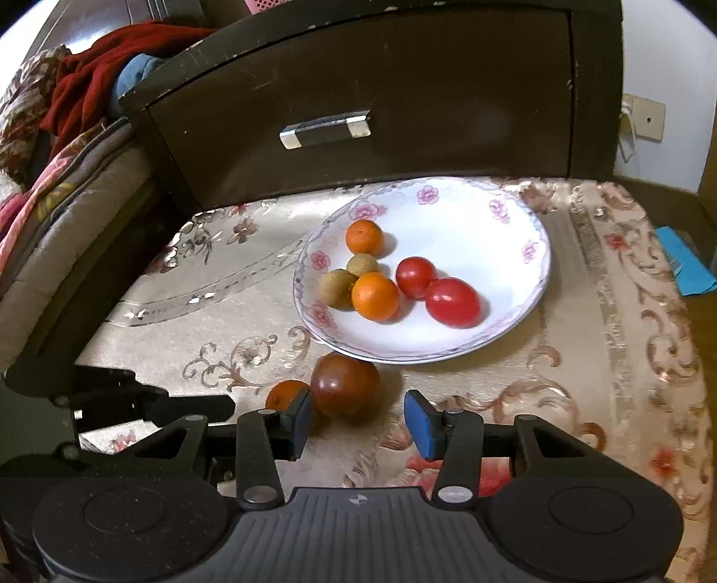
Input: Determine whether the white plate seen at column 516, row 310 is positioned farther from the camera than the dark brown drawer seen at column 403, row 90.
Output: No.
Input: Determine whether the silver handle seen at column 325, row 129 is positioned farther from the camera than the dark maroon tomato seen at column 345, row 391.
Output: Yes.
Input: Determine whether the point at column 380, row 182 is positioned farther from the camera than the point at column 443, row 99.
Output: Yes.
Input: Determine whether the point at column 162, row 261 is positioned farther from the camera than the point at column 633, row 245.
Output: Yes.
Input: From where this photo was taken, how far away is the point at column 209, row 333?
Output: Estimated at 11.2 in.
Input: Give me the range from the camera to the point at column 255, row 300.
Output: 11.5 in.
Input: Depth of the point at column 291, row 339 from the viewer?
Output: It's 10.0 in away.
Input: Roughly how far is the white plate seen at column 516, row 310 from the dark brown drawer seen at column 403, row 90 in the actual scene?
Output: ~8.2 in
